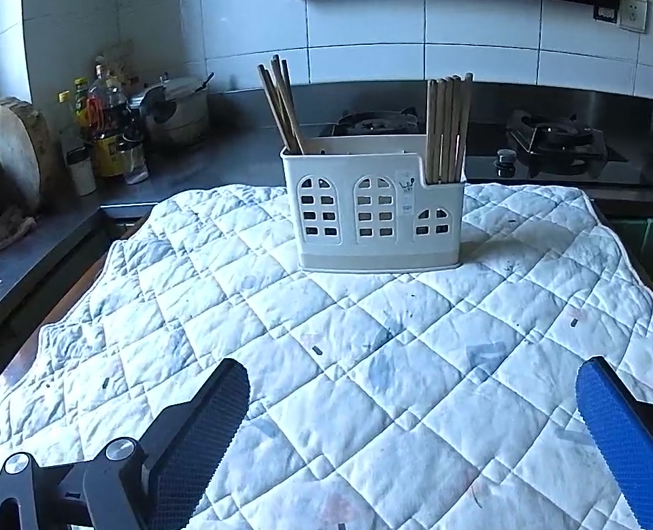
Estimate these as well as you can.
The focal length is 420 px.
Find the depth of the point at (160,150). (Unit: cm) Answer in JSON.

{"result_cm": 110.4}

Tell me the distance from the camera to the point at (254,361). (Unit: cm) Answer in JSON.

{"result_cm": 38.2}

i need the depth for the point at (156,129)
(Unit: cm) Answer in JSON.

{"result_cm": 104.5}

